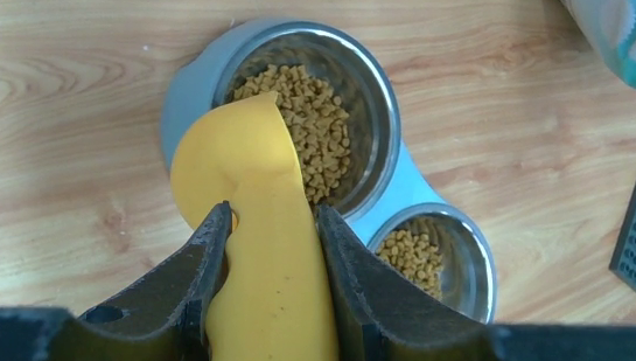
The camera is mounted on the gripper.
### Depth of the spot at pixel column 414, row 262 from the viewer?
About 16in.

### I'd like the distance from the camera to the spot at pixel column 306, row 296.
About 4in.

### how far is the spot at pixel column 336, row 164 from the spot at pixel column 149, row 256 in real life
About 6in.

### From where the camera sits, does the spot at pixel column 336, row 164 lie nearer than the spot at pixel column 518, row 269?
Yes.

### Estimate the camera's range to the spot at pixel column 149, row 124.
About 13in.

